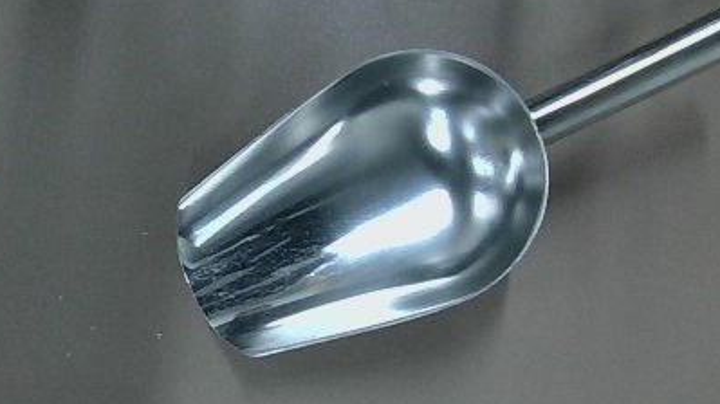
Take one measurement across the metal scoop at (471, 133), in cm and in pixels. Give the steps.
Actual span ≈ 8.4 cm
Opposite edges: (416, 51), (537, 233)
Span in pixels = √((537 − 416)² + (233 − 51)²) = 219 px
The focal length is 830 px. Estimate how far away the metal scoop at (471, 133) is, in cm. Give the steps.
Distance = focal length × actual span / span in pixels = 830 × 8.4 / 219 = 31.8 cm
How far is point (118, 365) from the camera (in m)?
0.35
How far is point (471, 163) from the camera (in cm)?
32.6
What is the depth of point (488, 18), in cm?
35.5
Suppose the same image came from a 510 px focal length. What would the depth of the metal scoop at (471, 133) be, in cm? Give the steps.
Distance = focal length × actual span / span in pixels = 510 × 8.4 / 219 = 19.6 cm
